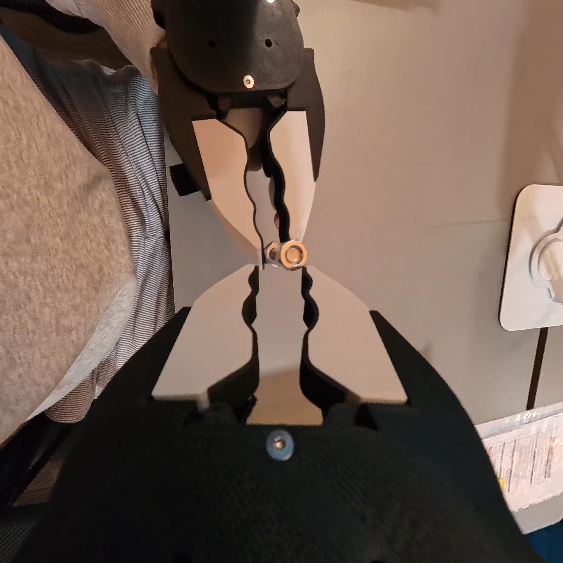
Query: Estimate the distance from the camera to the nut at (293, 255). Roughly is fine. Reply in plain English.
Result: 5in, roughly.
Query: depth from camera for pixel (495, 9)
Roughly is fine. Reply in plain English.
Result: Its depth is about 12in.
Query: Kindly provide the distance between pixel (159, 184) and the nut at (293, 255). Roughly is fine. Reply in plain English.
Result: Around 11in, point to point.
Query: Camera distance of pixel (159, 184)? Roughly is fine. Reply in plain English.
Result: Roughly 13in.
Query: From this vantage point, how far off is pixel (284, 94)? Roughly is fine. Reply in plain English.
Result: That's 6in.
